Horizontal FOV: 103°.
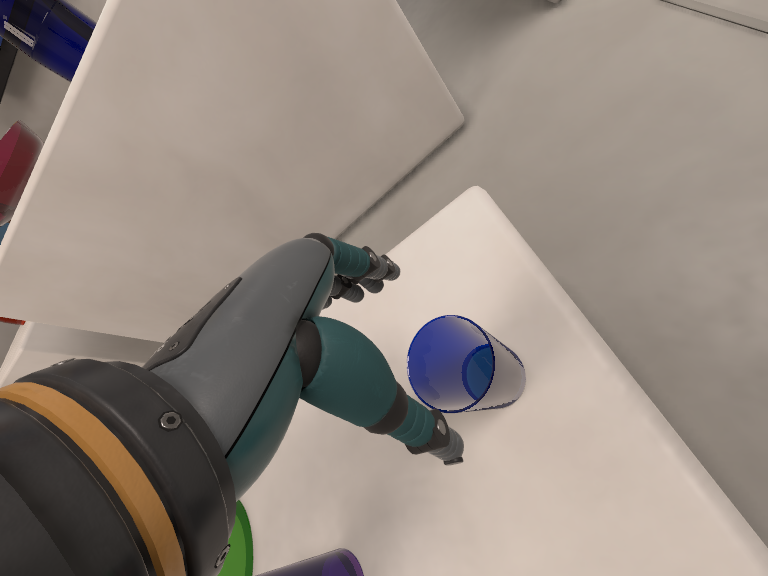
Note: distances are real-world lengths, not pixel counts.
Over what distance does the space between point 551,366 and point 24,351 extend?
6.836ft

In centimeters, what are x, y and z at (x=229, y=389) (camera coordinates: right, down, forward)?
(-3.6, 2.4, 7.2)

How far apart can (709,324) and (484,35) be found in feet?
3.621

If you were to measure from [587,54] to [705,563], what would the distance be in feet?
3.426

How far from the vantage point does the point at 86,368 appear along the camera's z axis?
0.060m

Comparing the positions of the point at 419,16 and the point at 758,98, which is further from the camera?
the point at 419,16

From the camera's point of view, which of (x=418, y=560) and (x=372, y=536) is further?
(x=372, y=536)

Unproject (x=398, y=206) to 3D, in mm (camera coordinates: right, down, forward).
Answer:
(50, -281, 1058)

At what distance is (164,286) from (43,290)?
1.090 feet

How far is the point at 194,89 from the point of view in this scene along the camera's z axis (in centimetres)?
71.2

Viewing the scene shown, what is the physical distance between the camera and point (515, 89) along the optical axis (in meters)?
0.906

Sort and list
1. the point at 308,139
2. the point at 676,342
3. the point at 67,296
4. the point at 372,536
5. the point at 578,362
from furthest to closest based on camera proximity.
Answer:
the point at 67,296 → the point at 308,139 → the point at 676,342 → the point at 372,536 → the point at 578,362

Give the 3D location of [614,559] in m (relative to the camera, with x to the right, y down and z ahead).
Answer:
(0.153, 0.180, 0.203)

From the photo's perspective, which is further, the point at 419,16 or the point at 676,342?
the point at 419,16

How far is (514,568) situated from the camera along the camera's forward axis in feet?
0.765

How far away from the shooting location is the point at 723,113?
23.00 inches

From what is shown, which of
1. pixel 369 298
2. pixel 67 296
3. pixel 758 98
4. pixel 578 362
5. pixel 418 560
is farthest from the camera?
pixel 67 296

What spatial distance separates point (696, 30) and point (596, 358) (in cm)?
89.1

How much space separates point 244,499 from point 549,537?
1.342ft

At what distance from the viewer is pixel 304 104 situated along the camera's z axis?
80.2cm

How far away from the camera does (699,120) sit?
1.982ft

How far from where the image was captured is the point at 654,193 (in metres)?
0.612

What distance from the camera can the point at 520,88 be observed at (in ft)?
2.940
